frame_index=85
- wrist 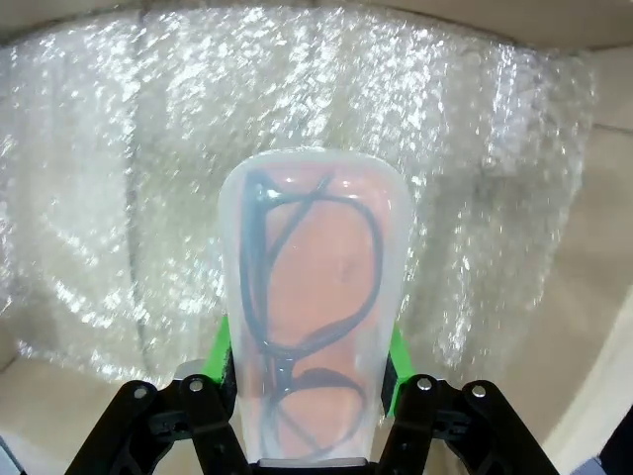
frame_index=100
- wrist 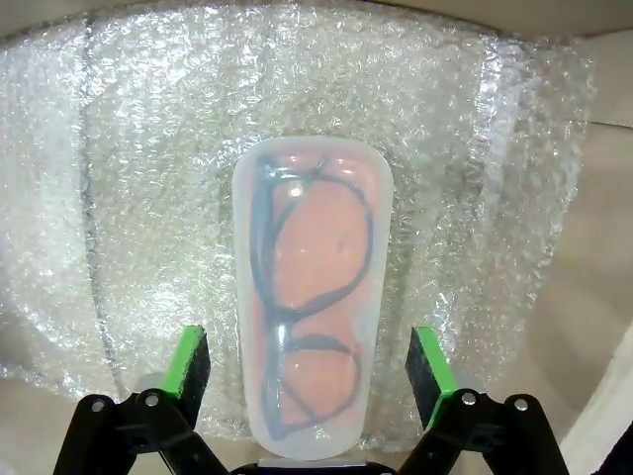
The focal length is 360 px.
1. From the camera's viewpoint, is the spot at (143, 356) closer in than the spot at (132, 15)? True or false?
False
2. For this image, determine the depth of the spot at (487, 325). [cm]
15.5 cm
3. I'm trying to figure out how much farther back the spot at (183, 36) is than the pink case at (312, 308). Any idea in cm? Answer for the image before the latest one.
3.9 cm
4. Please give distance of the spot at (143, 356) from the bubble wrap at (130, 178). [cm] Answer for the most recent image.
10.5 cm
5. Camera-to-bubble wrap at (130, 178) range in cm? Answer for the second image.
15.7 cm
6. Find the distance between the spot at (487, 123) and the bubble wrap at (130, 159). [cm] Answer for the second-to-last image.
18.7 cm
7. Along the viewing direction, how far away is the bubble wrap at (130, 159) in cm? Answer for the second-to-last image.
17.5 cm
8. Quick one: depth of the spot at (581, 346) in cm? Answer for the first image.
11.6 cm
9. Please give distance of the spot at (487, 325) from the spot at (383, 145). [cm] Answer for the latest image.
9.6 cm
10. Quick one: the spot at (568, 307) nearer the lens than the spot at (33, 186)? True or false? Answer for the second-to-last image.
True
